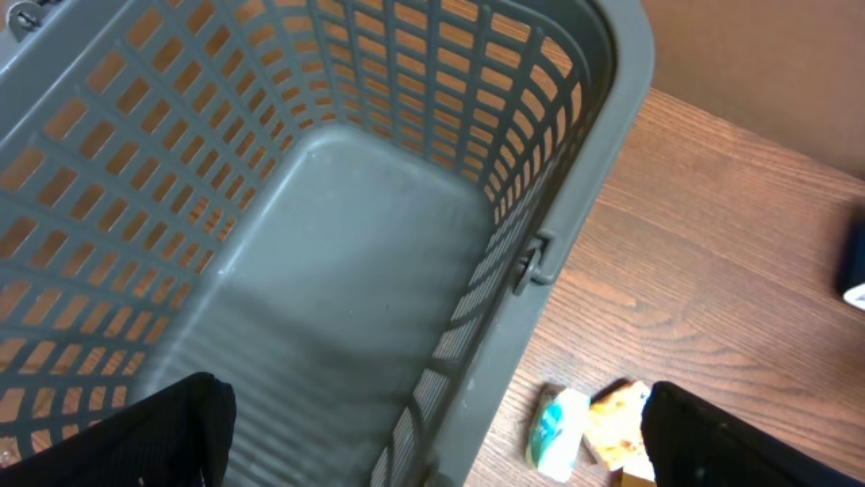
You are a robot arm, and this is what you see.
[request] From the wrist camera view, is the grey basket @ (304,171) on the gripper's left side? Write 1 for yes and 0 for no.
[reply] 1
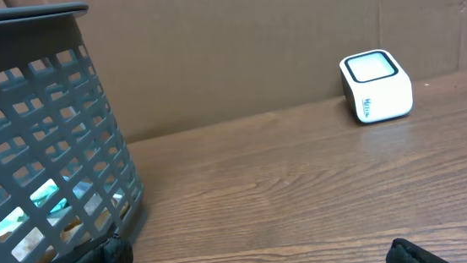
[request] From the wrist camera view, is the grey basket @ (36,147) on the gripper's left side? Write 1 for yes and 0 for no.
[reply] 1
